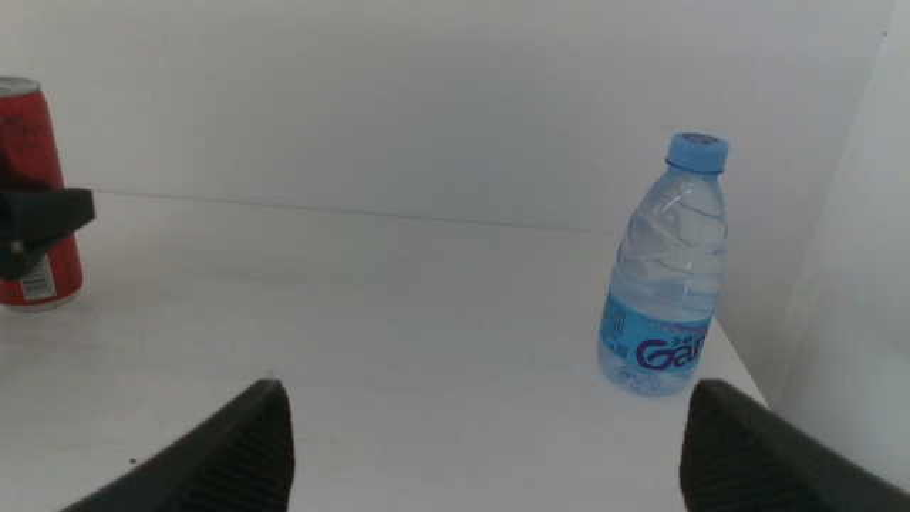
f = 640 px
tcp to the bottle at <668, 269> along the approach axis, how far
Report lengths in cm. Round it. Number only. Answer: 25
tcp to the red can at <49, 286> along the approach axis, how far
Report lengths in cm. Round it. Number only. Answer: 30
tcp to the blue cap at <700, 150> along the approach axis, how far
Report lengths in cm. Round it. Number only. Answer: 24
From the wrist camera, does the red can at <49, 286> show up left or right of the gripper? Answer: left
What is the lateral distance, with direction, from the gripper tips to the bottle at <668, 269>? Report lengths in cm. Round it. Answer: 12 right
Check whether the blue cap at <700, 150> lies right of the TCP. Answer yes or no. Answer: Yes.
